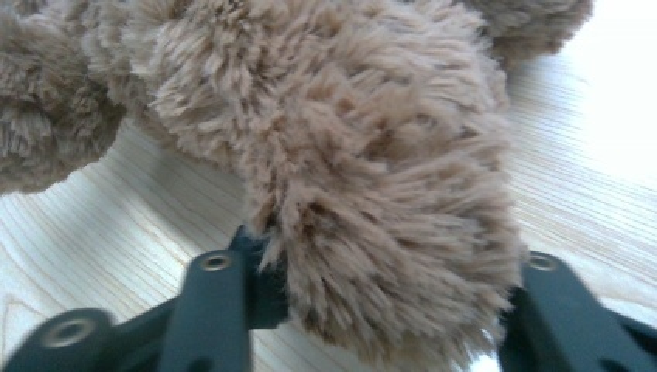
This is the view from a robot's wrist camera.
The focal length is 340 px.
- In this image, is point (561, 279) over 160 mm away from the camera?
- nope
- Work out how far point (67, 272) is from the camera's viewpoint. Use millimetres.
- 148 mm
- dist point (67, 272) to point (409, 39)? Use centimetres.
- 16.8 cm
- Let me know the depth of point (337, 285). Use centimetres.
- 6.1 cm
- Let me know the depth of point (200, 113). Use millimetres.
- 79 mm
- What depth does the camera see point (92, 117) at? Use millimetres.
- 111 mm
